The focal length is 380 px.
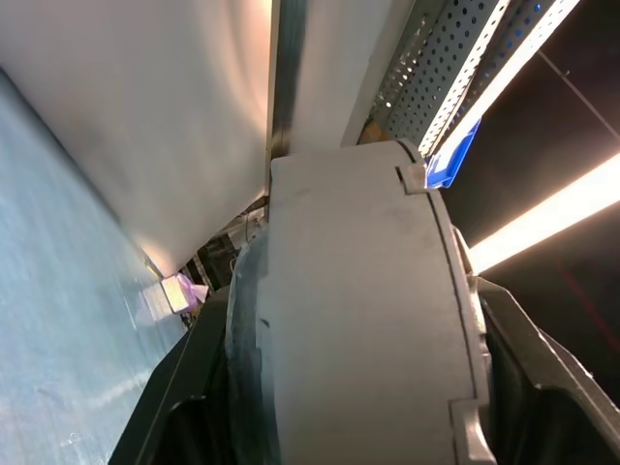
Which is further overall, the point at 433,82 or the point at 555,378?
the point at 433,82

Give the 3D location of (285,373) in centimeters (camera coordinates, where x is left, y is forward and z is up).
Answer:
(0.4, 6.1, -2.2)

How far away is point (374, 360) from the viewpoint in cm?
6.0

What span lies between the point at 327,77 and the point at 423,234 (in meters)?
0.83

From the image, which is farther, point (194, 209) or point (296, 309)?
point (194, 209)

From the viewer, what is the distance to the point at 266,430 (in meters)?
0.06

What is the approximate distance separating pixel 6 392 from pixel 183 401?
9.51 inches

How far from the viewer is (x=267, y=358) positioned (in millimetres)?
63

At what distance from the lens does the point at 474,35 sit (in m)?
0.63

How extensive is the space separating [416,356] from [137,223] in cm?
88.7

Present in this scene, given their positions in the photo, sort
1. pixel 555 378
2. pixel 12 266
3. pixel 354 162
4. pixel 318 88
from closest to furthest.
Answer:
pixel 555 378, pixel 354 162, pixel 12 266, pixel 318 88

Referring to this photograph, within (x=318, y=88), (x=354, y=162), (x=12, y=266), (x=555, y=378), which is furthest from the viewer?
(x=318, y=88)

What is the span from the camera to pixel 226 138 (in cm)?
81.5

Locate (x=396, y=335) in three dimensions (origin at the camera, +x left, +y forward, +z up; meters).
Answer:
(-0.014, 0.061, -0.016)

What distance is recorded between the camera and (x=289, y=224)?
7.3cm

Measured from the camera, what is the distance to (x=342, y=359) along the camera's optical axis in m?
0.06

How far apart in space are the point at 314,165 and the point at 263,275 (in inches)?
1.08

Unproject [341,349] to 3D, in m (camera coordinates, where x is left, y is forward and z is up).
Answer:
(-0.005, 0.061, -0.018)

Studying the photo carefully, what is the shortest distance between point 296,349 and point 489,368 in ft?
0.11

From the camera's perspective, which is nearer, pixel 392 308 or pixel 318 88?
pixel 392 308

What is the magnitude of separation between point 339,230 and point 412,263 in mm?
14

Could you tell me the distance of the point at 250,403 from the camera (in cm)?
6.7

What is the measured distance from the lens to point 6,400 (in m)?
0.22
